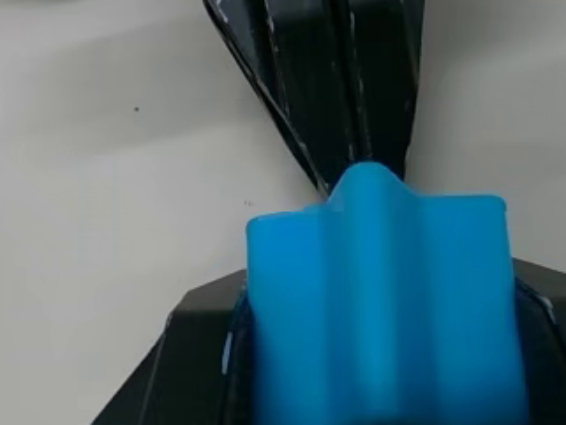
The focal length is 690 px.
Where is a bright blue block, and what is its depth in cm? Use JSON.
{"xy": [383, 284], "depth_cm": 7.3}
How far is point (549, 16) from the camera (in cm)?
12.1
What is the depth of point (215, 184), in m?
0.113
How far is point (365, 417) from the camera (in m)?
0.069
